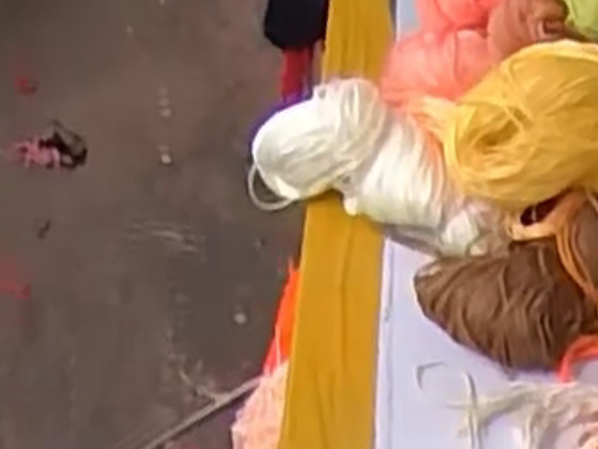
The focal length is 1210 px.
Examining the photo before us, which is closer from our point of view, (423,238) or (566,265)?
(566,265)

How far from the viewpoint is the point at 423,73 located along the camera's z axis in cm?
62.8

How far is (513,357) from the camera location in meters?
0.54

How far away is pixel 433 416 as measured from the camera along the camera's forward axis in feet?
1.74

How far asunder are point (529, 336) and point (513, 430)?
1.67 inches

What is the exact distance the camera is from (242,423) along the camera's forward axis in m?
0.83

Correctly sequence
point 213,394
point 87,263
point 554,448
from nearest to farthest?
point 554,448, point 213,394, point 87,263

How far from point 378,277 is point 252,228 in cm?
85.7

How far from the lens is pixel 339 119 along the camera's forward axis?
589mm

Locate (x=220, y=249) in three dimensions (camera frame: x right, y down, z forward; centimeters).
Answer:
(-9.7, 3.1, 152.9)

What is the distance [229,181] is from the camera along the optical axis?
155.4 cm

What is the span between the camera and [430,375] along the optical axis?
0.55m

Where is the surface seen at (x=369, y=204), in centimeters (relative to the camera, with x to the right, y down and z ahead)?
(3.6, -1.0, 61.9)

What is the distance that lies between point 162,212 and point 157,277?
0.555 feet

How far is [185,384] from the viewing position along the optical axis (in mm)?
1383

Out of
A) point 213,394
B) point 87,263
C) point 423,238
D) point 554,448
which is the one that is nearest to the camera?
point 554,448

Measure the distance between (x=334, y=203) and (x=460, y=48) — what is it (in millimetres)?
104

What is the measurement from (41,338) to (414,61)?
1.11m

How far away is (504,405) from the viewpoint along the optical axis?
0.53 meters

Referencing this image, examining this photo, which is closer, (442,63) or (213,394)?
(442,63)

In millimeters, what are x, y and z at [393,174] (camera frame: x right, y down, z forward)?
(47, -25, 601)

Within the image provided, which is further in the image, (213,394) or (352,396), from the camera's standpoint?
(213,394)

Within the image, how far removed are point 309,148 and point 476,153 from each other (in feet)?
0.35
